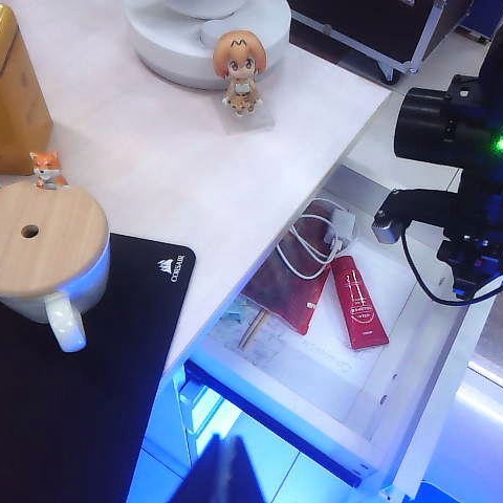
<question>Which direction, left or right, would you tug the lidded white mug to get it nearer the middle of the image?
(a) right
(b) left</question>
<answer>(a) right</answer>
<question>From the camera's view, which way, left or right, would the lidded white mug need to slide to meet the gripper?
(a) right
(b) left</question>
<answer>(a) right</answer>
